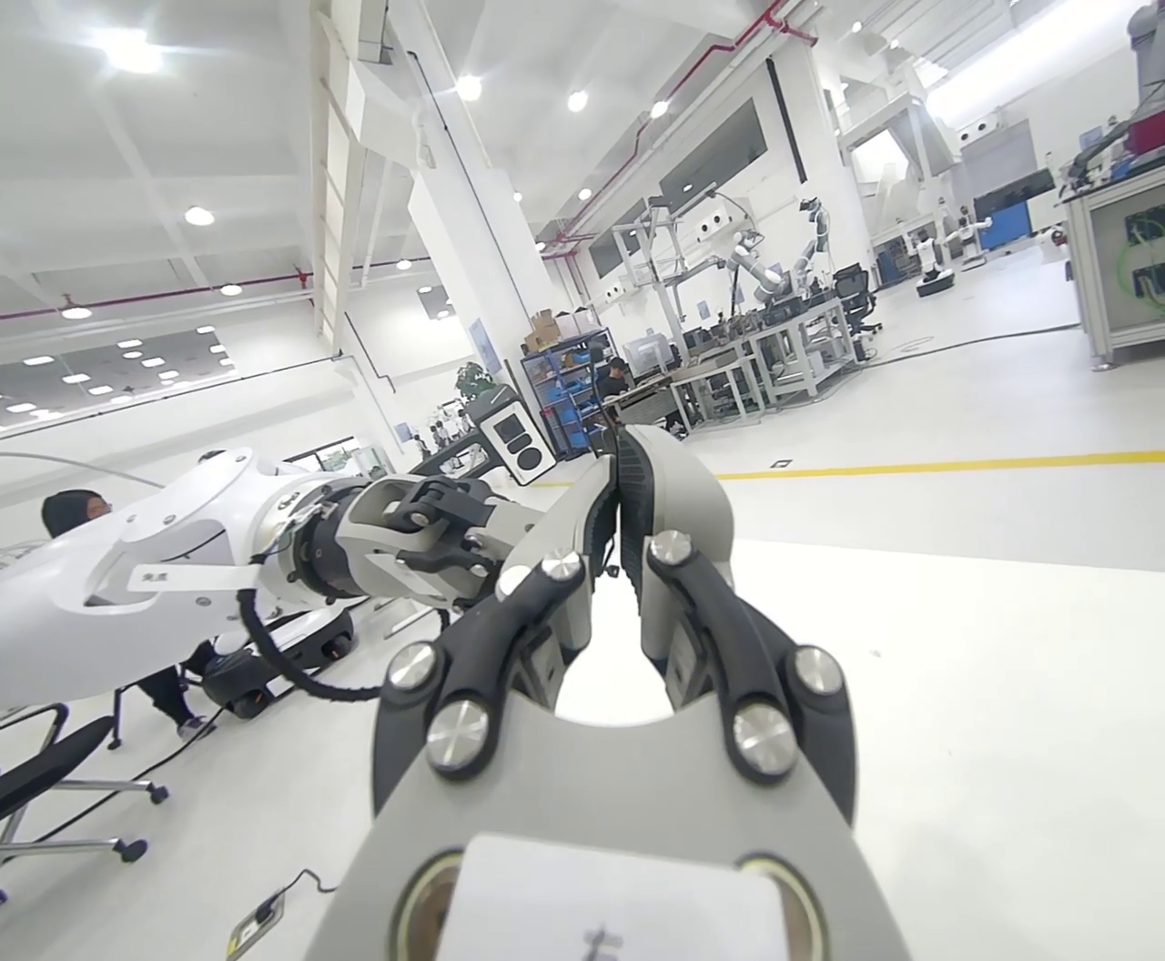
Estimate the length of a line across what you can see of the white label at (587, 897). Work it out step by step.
Physical size ~ 3.6 cm
Endpoints: (453, 897), (779, 897)
Size in pixels = 779 - 453 = 326 px
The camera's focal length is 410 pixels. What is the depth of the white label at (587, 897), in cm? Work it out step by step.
Depth = focal length * physical size / size in pixels = 410 * 3.6 / 326 = 4.5 cm
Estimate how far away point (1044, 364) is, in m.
2.59
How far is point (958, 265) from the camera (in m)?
6.21
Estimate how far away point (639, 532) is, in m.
0.10
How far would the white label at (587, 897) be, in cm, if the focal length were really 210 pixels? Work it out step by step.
Depth = focal length * physical size / size in pixels = 210 * 3.6 / 326 = 2.3 cm
